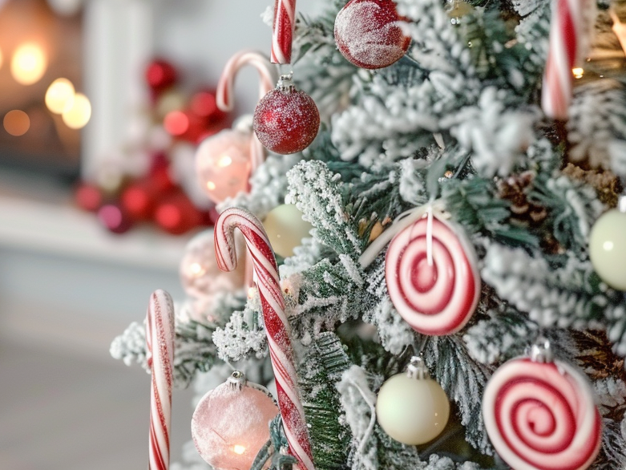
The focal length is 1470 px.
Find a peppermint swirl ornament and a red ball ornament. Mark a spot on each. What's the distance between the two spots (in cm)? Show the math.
Peppermint swirl ornament: at (433, 273), depth ≈ 92.4 cm
Red ball ornament: at (371, 29), depth ≈ 97.3 cm
Gap in the image plane ≈ 15.9 cm
Depth gap = 97.3 - 92.4 = 4.9 cm
Total distance = √(gap in the image plane² + depth gap²) = √(15.9² + 4.9²) = 16.6 cm
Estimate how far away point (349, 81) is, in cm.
109.1
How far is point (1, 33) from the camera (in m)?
2.413
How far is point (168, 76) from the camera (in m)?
2.092
